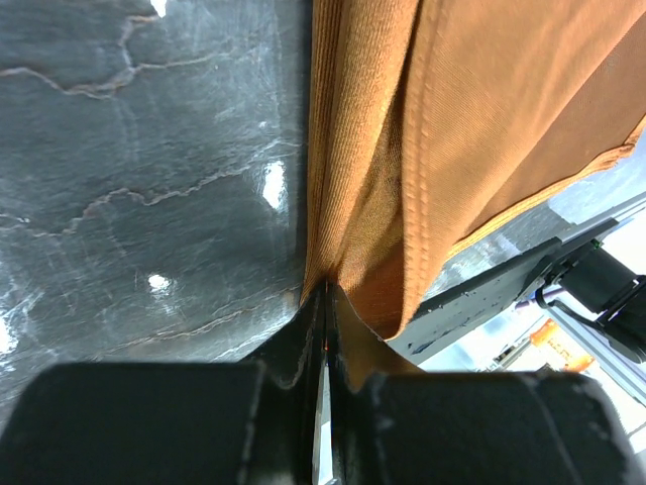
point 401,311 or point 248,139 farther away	point 401,311
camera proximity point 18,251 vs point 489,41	point 18,251
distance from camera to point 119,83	6 centimeters
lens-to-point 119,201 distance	8 centimeters
